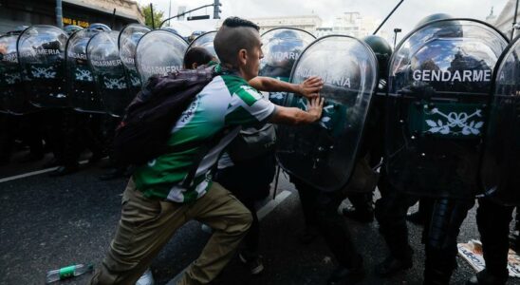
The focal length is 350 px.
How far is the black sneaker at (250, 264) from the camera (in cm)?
251.4
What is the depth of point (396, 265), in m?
2.479
